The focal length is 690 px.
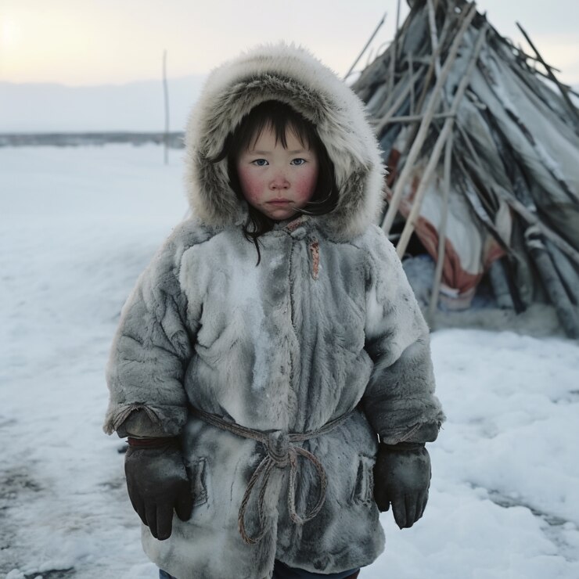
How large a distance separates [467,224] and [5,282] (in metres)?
3.81

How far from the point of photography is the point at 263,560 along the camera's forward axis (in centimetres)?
144

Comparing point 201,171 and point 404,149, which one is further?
point 404,149

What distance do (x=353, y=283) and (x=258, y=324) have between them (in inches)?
8.9

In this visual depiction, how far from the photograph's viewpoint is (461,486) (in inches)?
112

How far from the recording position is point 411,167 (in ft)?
15.5

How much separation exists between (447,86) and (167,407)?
440 centimetres

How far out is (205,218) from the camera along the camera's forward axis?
1.48m

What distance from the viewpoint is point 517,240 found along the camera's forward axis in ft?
15.9

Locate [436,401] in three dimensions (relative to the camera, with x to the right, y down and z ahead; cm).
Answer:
(33, 25, 155)

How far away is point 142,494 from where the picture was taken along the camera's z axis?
1.42 m

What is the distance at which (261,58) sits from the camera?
1.46 meters

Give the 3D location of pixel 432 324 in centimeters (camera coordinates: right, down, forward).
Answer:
(99, 24, 482)

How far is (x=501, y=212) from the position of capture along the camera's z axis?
15.8ft

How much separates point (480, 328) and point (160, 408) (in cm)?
375

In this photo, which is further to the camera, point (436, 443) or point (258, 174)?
point (436, 443)

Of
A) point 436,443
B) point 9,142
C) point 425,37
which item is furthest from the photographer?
point 9,142

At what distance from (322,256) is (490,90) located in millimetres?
4227

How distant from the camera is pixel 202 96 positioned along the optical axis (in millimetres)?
1512

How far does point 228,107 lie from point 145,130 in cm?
3788

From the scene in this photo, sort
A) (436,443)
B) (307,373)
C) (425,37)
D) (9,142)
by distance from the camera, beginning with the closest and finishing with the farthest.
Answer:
(307,373)
(436,443)
(425,37)
(9,142)

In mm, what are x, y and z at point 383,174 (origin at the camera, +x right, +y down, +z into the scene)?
(216, -265, 1604)
